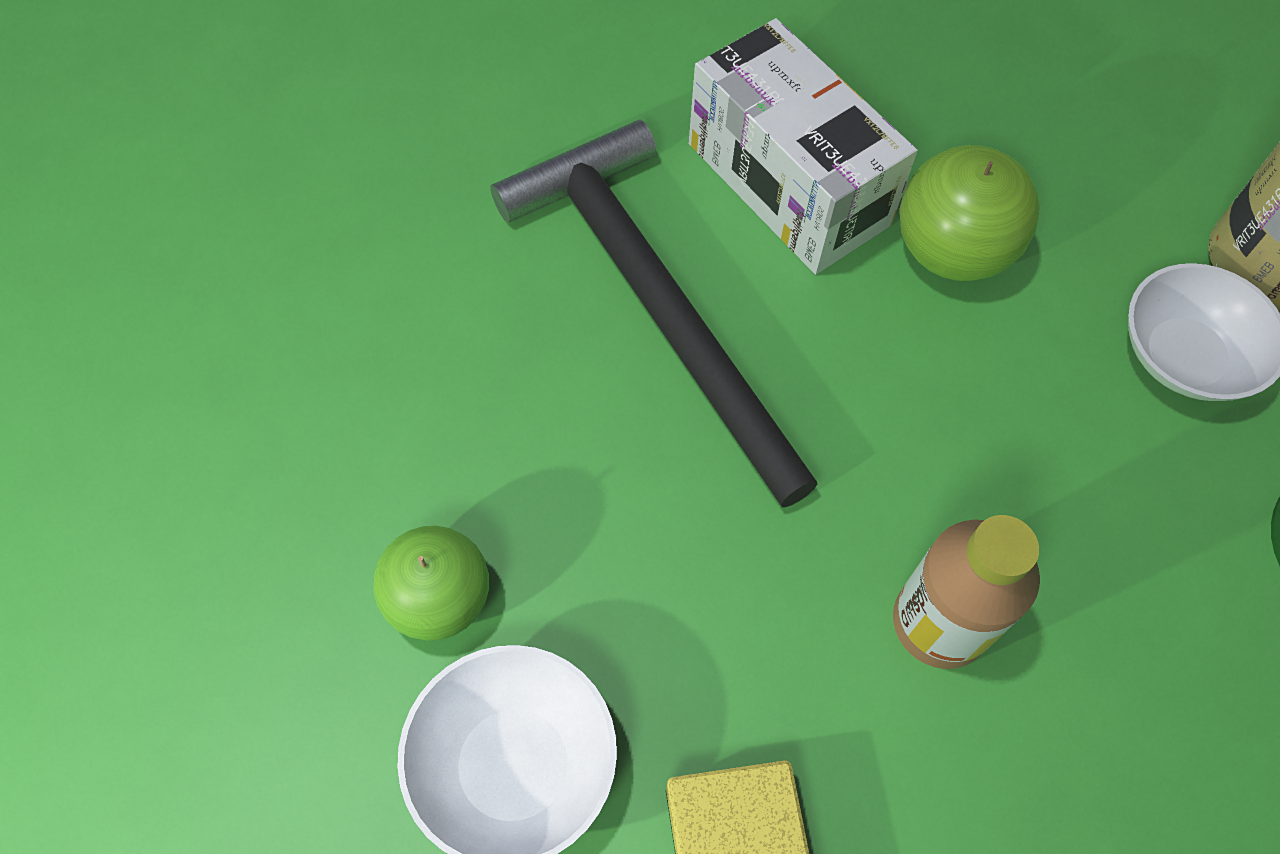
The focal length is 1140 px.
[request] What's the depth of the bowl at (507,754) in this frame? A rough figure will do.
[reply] 60 centimetres
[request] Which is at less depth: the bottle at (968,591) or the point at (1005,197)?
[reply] the bottle at (968,591)
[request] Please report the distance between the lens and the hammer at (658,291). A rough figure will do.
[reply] 70 centimetres
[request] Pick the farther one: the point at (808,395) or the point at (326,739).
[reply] the point at (808,395)
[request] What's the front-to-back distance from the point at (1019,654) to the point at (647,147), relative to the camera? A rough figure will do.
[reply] 13 centimetres
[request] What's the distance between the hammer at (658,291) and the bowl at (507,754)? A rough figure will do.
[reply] 29 centimetres
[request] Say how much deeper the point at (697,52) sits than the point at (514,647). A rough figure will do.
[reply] 23 centimetres
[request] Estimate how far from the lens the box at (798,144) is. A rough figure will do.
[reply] 69 centimetres
